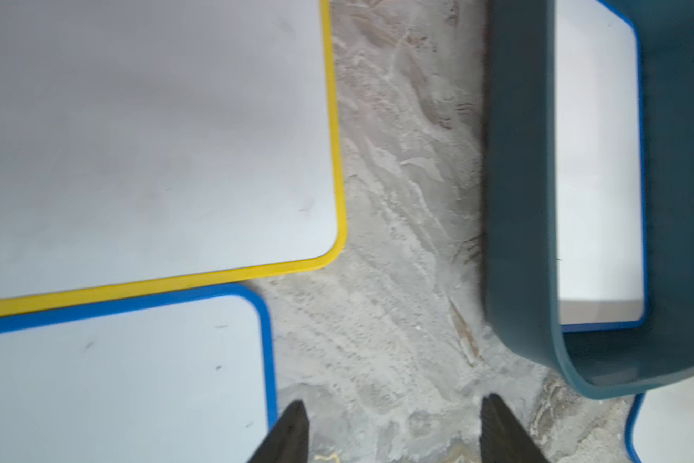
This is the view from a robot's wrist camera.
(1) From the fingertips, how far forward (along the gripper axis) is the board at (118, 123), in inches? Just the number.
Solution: 3.7
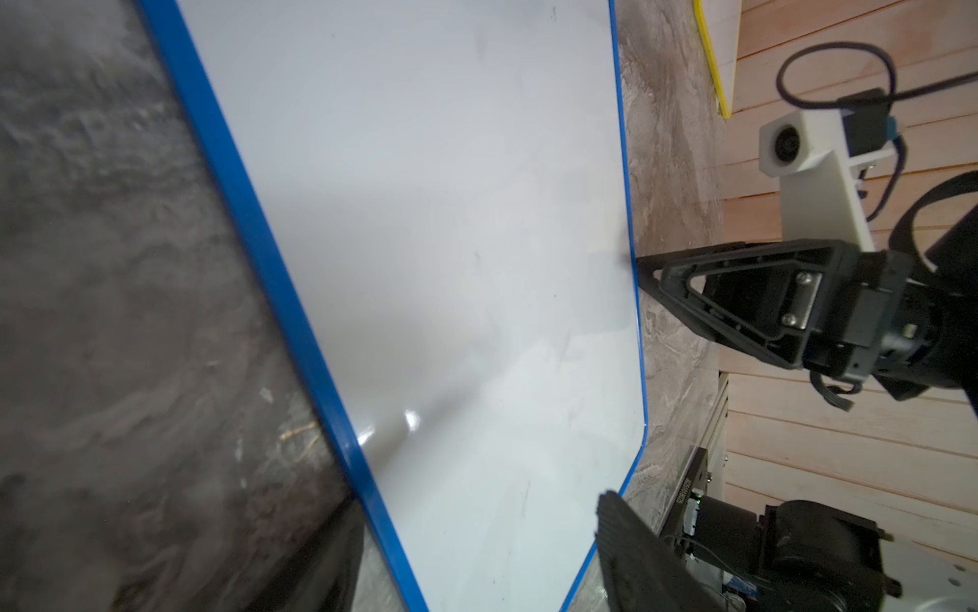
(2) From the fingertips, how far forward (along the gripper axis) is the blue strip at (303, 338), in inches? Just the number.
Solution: 0.4
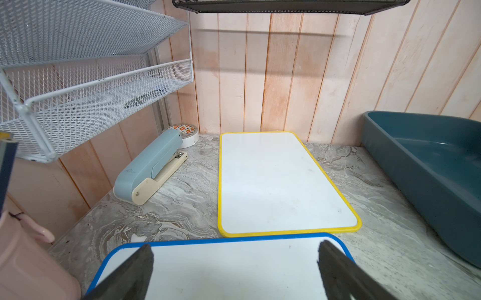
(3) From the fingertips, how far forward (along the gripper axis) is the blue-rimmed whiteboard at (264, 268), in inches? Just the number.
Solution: 2.3
